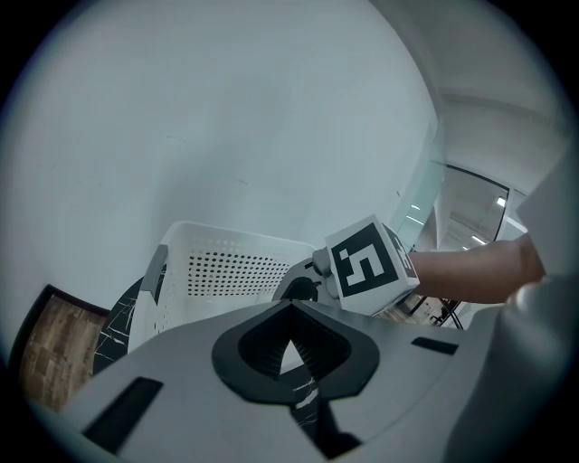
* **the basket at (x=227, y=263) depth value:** 30 centimetres
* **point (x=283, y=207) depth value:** 58 centimetres
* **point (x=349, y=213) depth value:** 76 centimetres
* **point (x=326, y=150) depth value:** 53 centimetres
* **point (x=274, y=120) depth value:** 41 centimetres
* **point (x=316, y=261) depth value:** 15 centimetres
